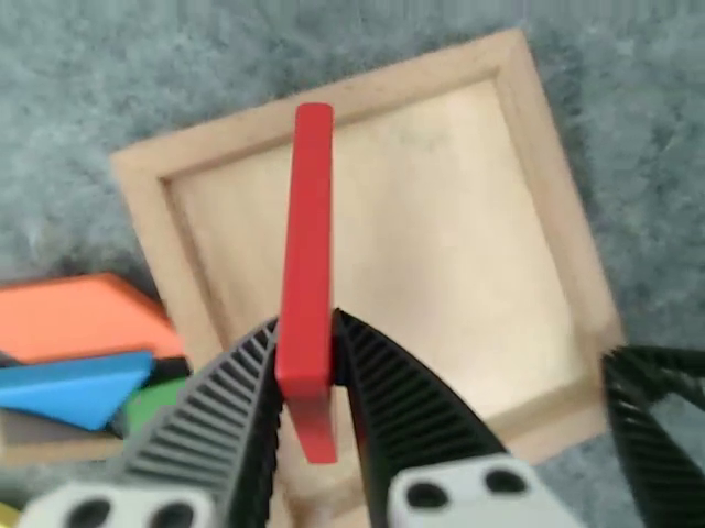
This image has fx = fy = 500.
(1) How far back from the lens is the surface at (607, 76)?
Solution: 15.8 cm
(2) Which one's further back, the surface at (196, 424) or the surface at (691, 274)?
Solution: the surface at (691, 274)
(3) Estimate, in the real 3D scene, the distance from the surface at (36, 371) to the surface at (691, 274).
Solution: 20.5 cm
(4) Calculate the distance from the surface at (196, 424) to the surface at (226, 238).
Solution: 7.0 cm
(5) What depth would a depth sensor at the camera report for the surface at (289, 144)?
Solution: 14.7 cm
